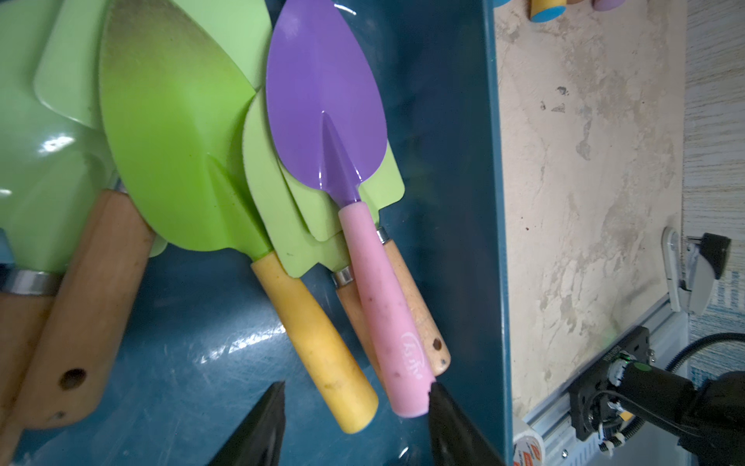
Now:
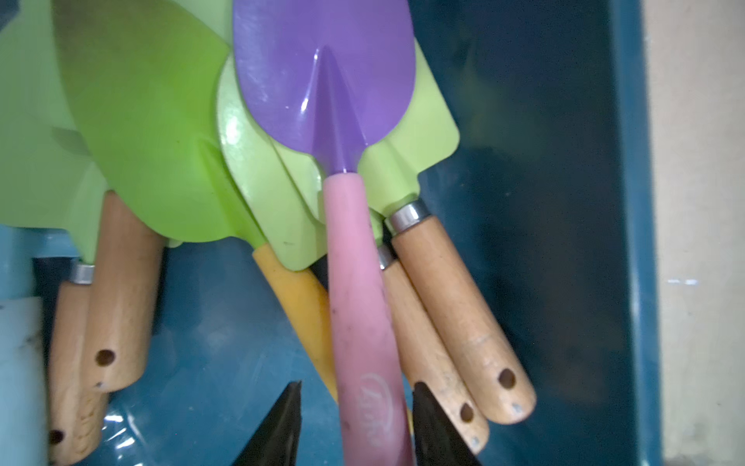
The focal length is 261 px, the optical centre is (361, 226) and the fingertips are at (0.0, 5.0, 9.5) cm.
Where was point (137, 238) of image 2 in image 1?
[139, 242]
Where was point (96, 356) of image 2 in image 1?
[60, 378]
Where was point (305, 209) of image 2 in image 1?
[304, 228]
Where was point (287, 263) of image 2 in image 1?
[289, 271]
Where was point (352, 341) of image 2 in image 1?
[390, 314]
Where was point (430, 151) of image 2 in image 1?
[386, 196]
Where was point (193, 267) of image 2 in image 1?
[167, 280]
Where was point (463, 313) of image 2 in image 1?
[413, 302]
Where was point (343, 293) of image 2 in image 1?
[377, 283]
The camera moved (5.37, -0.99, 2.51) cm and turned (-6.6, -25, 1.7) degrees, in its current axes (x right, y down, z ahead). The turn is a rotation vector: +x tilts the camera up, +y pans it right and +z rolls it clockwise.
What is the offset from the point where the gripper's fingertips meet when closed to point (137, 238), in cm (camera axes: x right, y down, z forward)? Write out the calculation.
Same point in image 1: (139, 242)
Lens distortion: small
Corrected for the turn = (139, 242) rotated by (6.6, 25, -1.7) degrees = (289, 215)
Shift in x = 289 - 137 = 152 px
Pixels from centre = 289 - 361 = -72 px
Depth = (focal length * move right - pixels from centre * move ahead) / shift = (261 * 5.37 - (-72) * 2.51) / 152 = (1401.57 - (-180.72)) / 152 = 1582.29 / 152 = 10.4 cm
Right of the camera = (x - centre x) * depth / focal length = (137 - 361) * 10.4 / 261 = -8.9 cm
Down from the camera = (y - centre y) * depth / focal length = (238 - 226) * 10.4 / 261 = 0.5 cm
Offset = (right, down, depth) - fingertips = (-8.9, 0.5, 10.4) - (0.0, 5.0, 9.5) = (-8.9, -4.5, 0.9) cm
Between the fingers? no
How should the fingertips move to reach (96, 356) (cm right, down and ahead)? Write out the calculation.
Same point in image 1: (60, 378)
Lens distortion: small
Corrected for the turn = (60, 378) rotated by (6.6, 25, -1.7) degrees = (254, 310)
Shift in x = 254 - 96 = 158 px
Pixels from centre = 254 - 361 = -107 px
Depth = (focal length * move right - pixels from centre * move ahead) / shift = (261 * 5.37 - (-107) * 2.51) / 158 = (1401.57 - (-268.57)) / 158 = 1670.14 / 158 = 10.6 cm
Right of the camera: about -10.8 cm
Down from the camera: about 5.0 cm
Offset = (right, down, depth) - fingertips = (-10.8, 5.0, 10.6) - (0.0, 5.0, 9.5) = (-10.8, 0.0, 1.1) cm
Between the fingers? no
